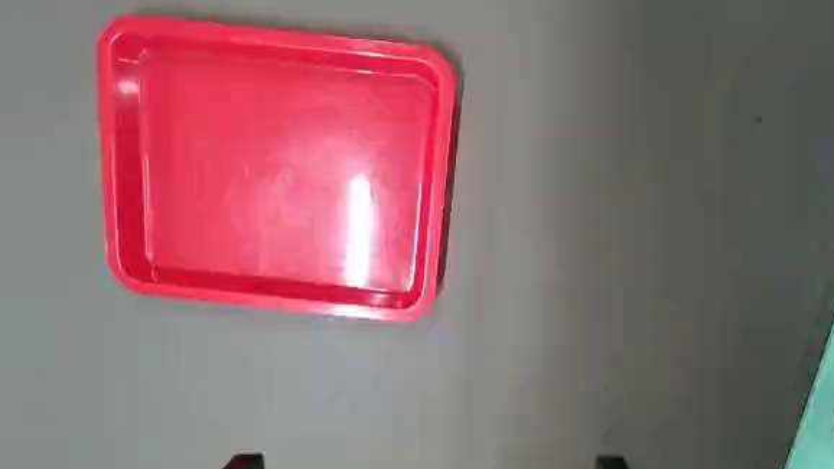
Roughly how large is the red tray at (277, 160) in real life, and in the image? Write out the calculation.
Actual size ≈ 33.6 cm
Opposite edges: (102, 152), (445, 185)
Size in pixels = sqrt((445 - 102)^2 + (185 - 152)^2) = 345 px
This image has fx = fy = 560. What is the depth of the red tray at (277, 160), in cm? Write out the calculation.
Distance = focal length * actual size / size in pixels = 560 * 33.6 / 345 = 54.5 cm
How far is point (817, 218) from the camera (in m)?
0.561
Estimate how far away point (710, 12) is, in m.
0.519
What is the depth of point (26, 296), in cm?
60.7
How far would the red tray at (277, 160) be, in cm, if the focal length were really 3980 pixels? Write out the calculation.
Distance = focal length * actual size / size in pixels = 3980 * 33.6 / 345 = 387.6 cm
